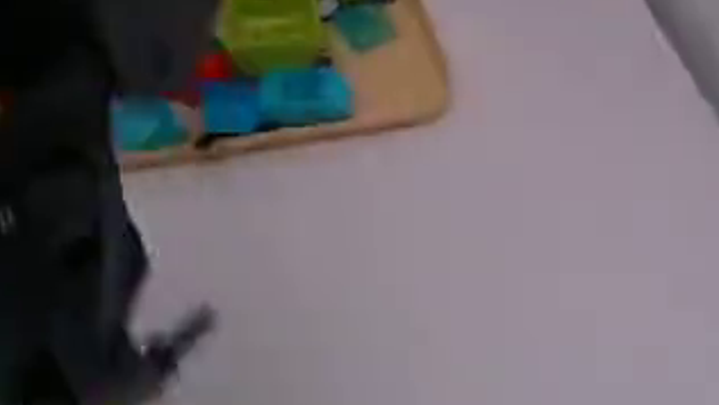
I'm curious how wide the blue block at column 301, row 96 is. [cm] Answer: 3.7cm
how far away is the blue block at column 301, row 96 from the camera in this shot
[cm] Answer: 56.5cm
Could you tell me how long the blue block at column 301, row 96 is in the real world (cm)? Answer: 5.7cm
